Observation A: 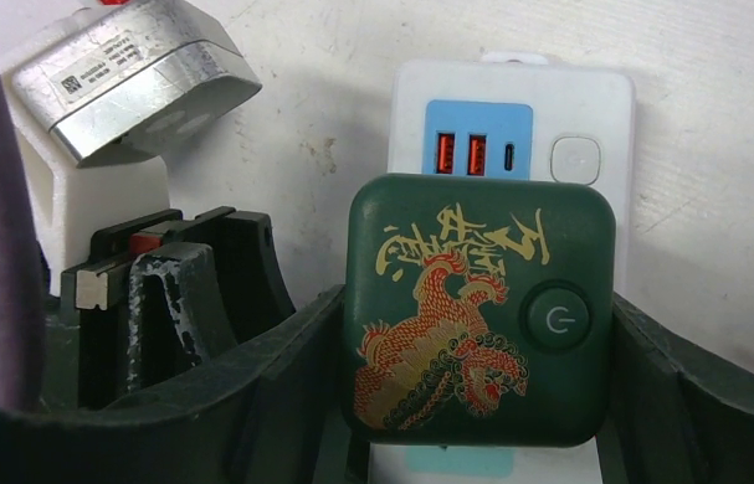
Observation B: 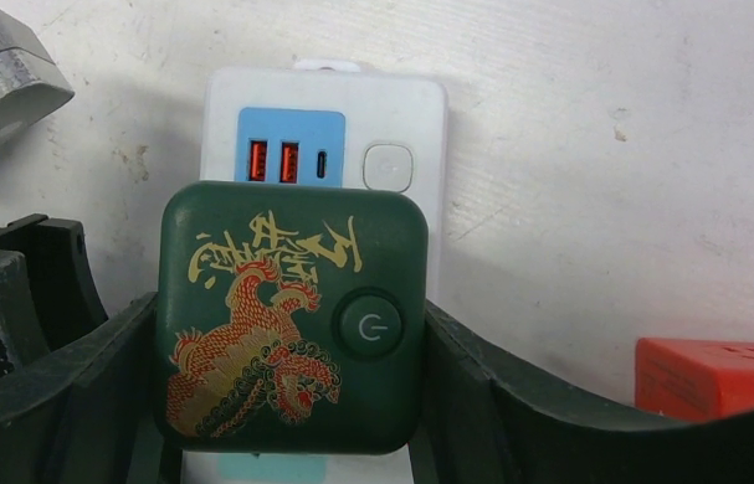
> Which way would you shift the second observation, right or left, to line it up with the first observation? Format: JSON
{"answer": "right"}
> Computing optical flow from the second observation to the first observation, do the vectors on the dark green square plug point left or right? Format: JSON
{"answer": "right"}
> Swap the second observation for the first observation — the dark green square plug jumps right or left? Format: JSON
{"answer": "right"}
